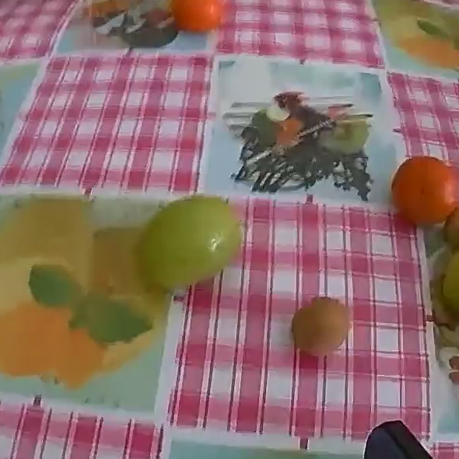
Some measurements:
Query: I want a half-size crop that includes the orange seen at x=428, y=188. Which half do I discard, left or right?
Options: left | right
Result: left
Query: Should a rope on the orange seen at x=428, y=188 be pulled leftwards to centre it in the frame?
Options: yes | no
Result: yes
